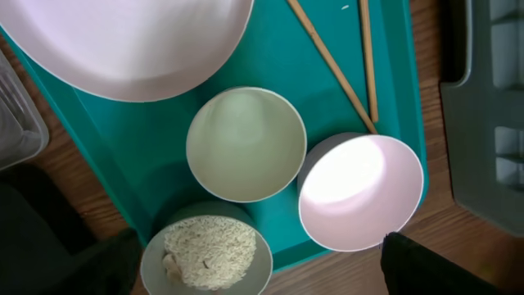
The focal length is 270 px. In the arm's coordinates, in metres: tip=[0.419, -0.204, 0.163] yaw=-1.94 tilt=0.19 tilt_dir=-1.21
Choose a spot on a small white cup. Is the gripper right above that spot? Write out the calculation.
Small white cup: pixel (245, 143)
Spot straight below the gripper: (237, 128)
Gap right in the image ~ 0.007 m
Gap up in the image ~ -0.015 m
Image right, in the arm's axes = (cos(yaw), sin(yaw)) = (cos(-1.94), sin(-1.94)) = (-0.361, -0.933)
Image up, in the arm's axes = (-sin(yaw), cos(yaw)) = (0.933, -0.361)
Move = gap right * image right + gap up * image up = 0.007 * (-0.361, -0.933) + (-0.015) * (0.933, -0.361) = (-0.017, -0.001) m
Goal = tip + move = (0.419, -0.204) + (-0.017, -0.001) = (0.402, -0.205) m
Distance to move = sqrt((-0.017)**2 + (-0.001)**2) = 0.017 m
Lined up (within 0.02 m)? 0.017 < 0.02, so yes
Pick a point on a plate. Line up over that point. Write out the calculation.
Plate: pixel (131, 41)
Spot straight below the gripper: (237, 128)
Gap right in the image ~ -0.083 m
Gap up in the image ~ 0.074 m
Image right, in the arm's axes = (cos(yaw), sin(yaw)) = (cos(-1.94), sin(-1.94)) = (-0.361, -0.933)
Image up, in the arm's axes = (-sin(yaw), cos(yaw)) = (0.933, -0.361)
Move = gap right * image right + gap up * image up = -0.083 * (-0.361, -0.933) + 0.074 * (0.933, -0.361) = (0.099, 0.051) m
Goal = tip + move = (0.419, -0.204) + (0.099, 0.051) = (0.518, -0.153) m
Distance to move = sqrt(0.099**2 + 0.051**2) = 0.111 m
Lined up before the move (within 0.02 m)? 0.111 >= 0.02, so no
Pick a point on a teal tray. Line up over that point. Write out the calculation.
Teal tray: pixel (270, 66)
Spot straight below the gripper: (237, 128)
Gap right in the image ~ 0.030 m
Gap up in the image ~ 0.055 m
Image right, in the arm's axes = (cos(yaw), sin(yaw)) = (cos(-1.94), sin(-1.94)) = (-0.361, -0.933)
Image up, in the arm's axes = (-sin(yaw), cos(yaw)) = (0.933, -0.361)
Move = gap right * image right + gap up * image up = 0.030 * (-0.361, -0.933) + 0.055 * (0.933, -0.361) = (0.040, -0.048) m
Goal = tip + move = (0.419, -0.204) + (0.040, -0.048) = (0.459, -0.252) m
Distance to move = sqrt(0.040**2 + (-0.048)**2) = 0.062 m
Lined up before the move (within 0.02 m)? 0.062 >= 0.02, so no
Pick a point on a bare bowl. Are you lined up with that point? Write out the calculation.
Bare bowl: pixel (359, 192)
Spot straight below the gripper: (237, 128)
Gap right in the image ~ 0.132 m
Gap up in the image ~ -0.076 m
Image right, in the arm's axes = (cos(yaw), sin(yaw)) = (cos(-1.94), sin(-1.94)) = (-0.361, -0.933)
Image up, in the arm's axes = (-sin(yaw), cos(yaw)) = (0.933, -0.361)
Move = gap right * image right + gap up * image up = 0.132 * (-0.361, -0.933) + (-0.076) * (0.933, -0.361) = (-0.119, -0.096) m
Goal = tip + move = (0.419, -0.204) + (-0.119, -0.096) = (0.300, -0.300) m
Distance to move = sqrt((-0.119)**2 + (-0.096)**2) = 0.153 m
Lined up (within 0.02 m)? 0.153 >= 0.02, so no
